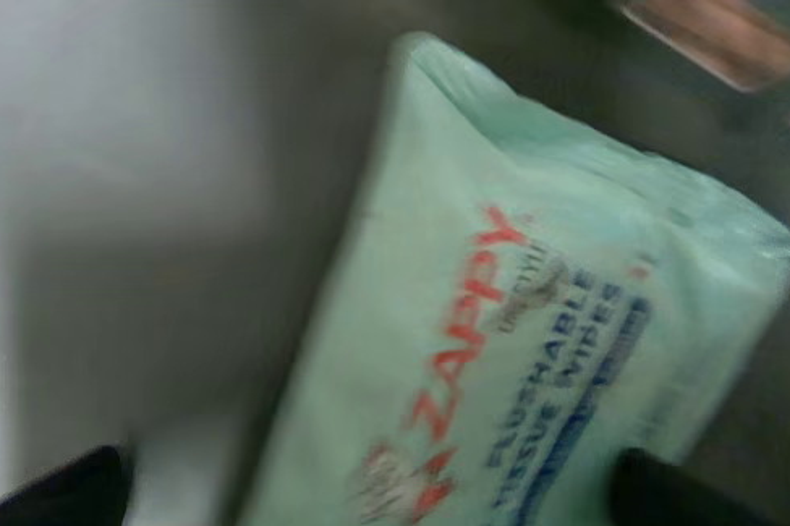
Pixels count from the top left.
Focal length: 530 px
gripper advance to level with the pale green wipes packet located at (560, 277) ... 1.0 in.
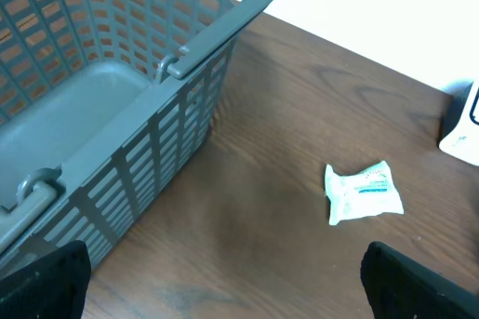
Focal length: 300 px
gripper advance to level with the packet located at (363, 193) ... 11.5 in.
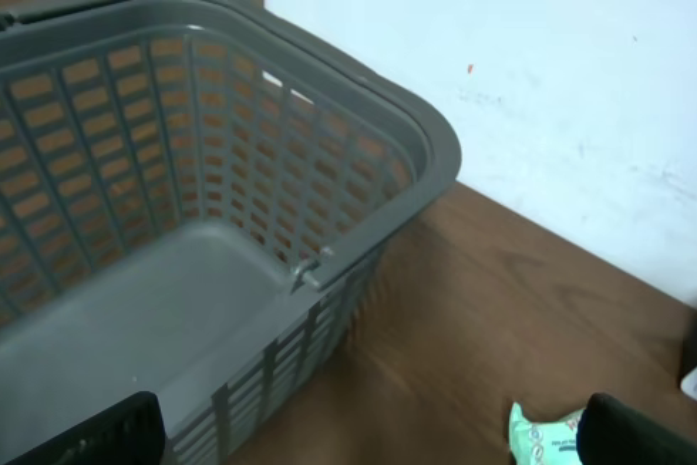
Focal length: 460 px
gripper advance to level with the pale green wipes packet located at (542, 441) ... 9.5 in.
